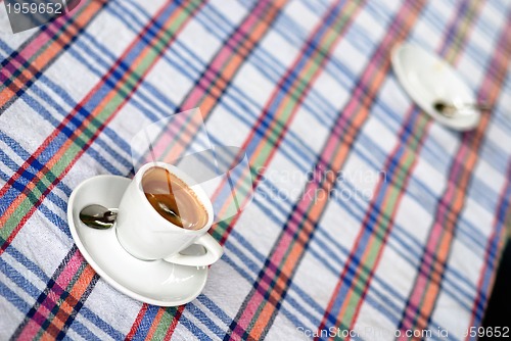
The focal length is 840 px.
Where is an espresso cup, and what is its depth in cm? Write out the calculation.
Position in the image: (164, 228)
Edge pixels: (130, 184), (212, 263)
Size in pixels = √((212 - 130)² + (263 - 184)²) = 114 px
True size ≈ 8.0 cm
Distance = focal length · true size / size in pixels = 840 · 8.0 / 114 = 58.9 cm
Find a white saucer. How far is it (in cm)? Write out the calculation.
Position in the image: (123, 262)
Edge pixels: (71, 195), (184, 303)
Size in pixels = √((184 - 71)² + (303 - 195)²) = 156 px
True size ≈ 11.4 cm
Distance = focal length · true size / size in pixels = 840 · 11.4 / 156 = 61.4 cm
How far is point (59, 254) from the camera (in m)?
0.597
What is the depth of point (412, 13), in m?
0.982
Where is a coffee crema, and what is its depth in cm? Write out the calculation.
Position in the image: (174, 199)
Edge pixels: (145, 173), (203, 226)
Size in pixels = √((203 - 145)² + (226 - 173)²) = 79 px
True size ≈ 5.7 cm
Distance = focal length · true size / size in pixels = 840 · 5.7 / 79 = 60.6 cm
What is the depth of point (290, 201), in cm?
74.0
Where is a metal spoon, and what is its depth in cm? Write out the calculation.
Position in the image: (458, 107)
Edge pixels: (434, 108), (492, 106)
Size in pixels = √((492 - 434)² + (108 - 106)²) = 58 px
True size ≈ 6.1 cm
Distance = focal length · true size / size in pixels = 840 · 6.1 / 58 = 88.3 cm
